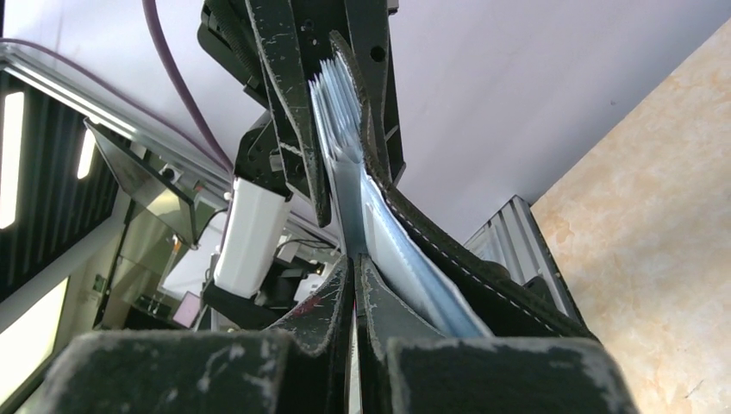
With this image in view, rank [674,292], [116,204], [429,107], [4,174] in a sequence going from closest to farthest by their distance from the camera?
[674,292] → [429,107] → [4,174] → [116,204]

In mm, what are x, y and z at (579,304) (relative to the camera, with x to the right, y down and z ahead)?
(260, 115, 450)

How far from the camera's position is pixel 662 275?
378 mm

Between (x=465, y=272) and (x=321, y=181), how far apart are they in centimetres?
8.4

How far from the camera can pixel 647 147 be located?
0.478 metres

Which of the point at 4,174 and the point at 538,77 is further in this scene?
the point at 4,174

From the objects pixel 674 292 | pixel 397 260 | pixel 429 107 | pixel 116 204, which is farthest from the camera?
pixel 116 204

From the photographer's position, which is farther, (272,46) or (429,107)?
(429,107)

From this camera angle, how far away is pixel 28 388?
13.349 feet

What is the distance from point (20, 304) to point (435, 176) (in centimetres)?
446.1

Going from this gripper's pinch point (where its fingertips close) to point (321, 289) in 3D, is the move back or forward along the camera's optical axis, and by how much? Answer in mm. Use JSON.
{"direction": "back", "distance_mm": 45}

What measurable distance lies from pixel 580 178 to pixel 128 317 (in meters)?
5.349

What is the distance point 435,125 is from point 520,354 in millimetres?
642

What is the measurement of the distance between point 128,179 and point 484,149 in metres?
0.657

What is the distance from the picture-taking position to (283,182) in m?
0.339

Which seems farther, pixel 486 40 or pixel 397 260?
pixel 486 40

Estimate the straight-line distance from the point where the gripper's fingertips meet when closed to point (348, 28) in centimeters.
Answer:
11.5

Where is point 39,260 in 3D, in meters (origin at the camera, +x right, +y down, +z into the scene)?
(-3.158, 0.487, 3.561)

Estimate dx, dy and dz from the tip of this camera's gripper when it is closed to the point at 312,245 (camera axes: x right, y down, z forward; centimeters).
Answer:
(-10.4, 5.2, 60.8)

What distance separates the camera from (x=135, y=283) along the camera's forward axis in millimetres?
4448

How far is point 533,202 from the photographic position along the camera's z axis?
703mm

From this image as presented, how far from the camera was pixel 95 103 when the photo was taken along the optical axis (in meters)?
0.673

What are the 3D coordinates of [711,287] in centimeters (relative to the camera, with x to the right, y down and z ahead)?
(31.3, 7.1, 33.4)

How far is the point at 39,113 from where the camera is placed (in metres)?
2.618

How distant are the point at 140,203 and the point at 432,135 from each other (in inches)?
24.69

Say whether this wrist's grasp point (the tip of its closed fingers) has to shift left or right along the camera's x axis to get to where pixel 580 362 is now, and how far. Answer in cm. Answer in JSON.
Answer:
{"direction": "right", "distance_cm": 2.3}

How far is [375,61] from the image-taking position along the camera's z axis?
0.604 ft
